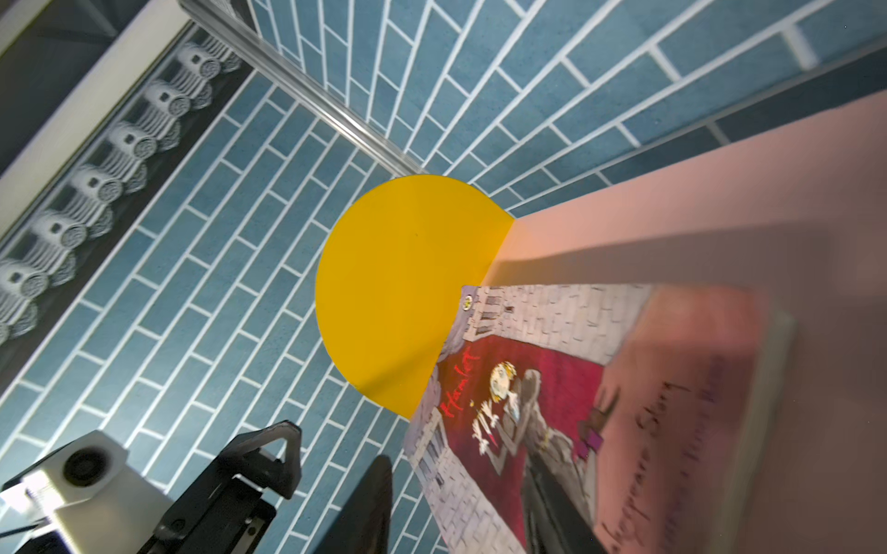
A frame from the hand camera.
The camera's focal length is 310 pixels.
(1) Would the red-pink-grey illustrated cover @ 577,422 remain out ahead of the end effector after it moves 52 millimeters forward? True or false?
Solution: False
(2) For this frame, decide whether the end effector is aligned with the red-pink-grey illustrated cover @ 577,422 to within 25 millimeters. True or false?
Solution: False
